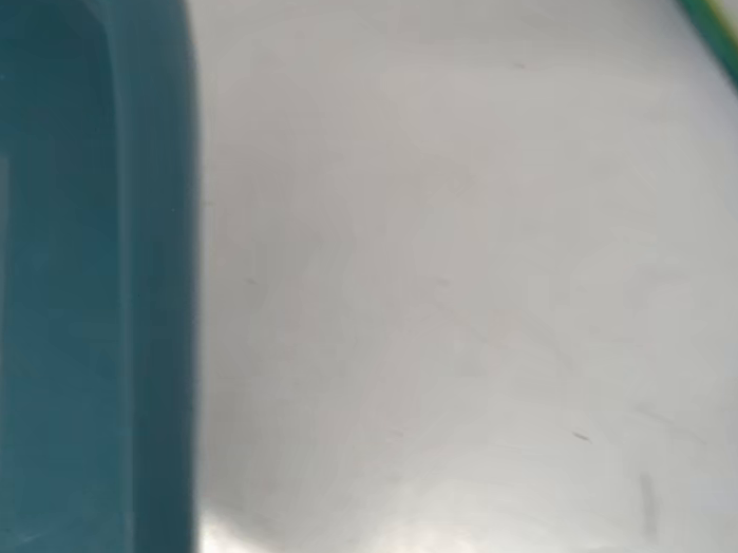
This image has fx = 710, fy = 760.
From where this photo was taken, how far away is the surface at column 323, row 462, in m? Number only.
0.19

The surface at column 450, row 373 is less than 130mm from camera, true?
No.

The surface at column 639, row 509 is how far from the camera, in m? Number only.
0.18

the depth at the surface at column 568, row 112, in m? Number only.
0.16

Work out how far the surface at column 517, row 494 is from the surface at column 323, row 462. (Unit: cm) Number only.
5

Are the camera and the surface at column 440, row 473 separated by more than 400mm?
No.

